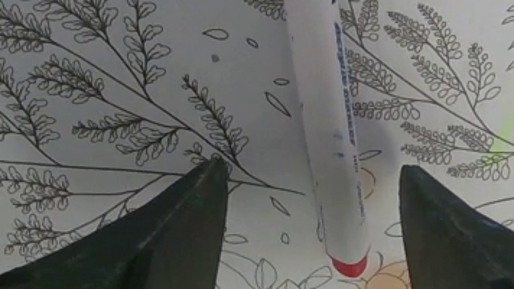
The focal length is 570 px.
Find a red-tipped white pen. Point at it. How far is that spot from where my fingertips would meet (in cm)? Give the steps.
Where the fingertips would meet: at (311, 177), depth ~ 14.9 cm
Red-tipped white pen: at (321, 68), depth ~ 13.8 cm
Ahead = object depth - fingertip depth = 13.8 - 14.9 = -1.1 cm
Right of the fingertips ~ 0.3 cm
Down from the fingertips ~ -2.8 cm
Straight-line distance = sqrt(ahead**2 + right**2 + down**2) = sqrt((-1.1)**2 + 0.3**2 + (-2.8)**2) = 3.0 cm
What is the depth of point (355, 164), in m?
0.150
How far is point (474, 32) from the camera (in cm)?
14.8
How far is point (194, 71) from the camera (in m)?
0.141
